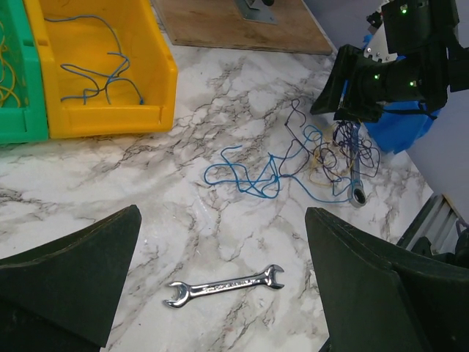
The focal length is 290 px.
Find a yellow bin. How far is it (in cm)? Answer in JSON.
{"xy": [82, 42], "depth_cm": 33.8}
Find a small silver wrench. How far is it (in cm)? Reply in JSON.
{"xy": [187, 292], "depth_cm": 28.2}
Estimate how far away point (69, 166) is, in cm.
27.6
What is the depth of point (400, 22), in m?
0.331
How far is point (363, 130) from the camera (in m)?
0.630
